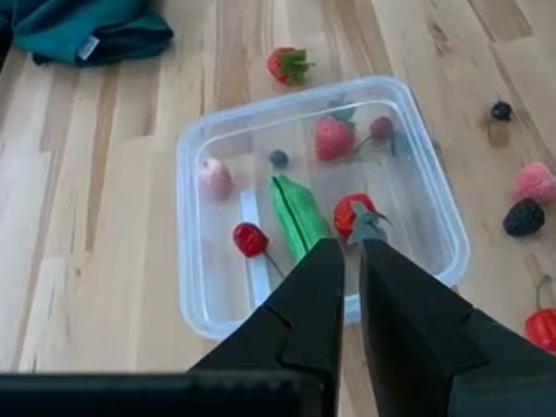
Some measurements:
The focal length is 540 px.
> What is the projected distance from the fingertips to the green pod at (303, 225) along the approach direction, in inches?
About 10in, forward only.
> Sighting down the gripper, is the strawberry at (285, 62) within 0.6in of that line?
No.
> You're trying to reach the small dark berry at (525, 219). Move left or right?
From what I can see, right.
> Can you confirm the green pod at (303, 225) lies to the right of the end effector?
No.
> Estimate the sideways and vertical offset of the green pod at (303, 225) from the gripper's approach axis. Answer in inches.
Move 1in left and 4in down.
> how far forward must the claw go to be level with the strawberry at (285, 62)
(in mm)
About 403mm.
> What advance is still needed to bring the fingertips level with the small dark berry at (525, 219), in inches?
9in more.
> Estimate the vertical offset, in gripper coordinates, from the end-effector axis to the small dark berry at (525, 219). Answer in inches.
It's 4in down.
